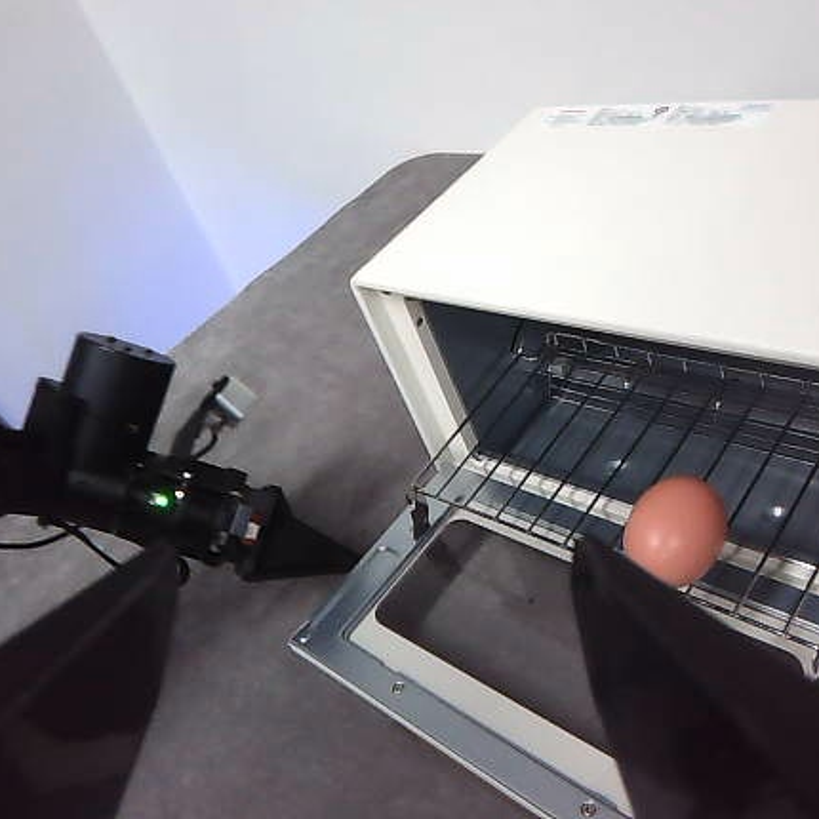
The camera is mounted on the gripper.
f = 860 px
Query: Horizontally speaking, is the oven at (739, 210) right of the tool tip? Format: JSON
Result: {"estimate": true}
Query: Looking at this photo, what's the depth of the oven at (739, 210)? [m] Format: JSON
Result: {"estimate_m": 0.412}
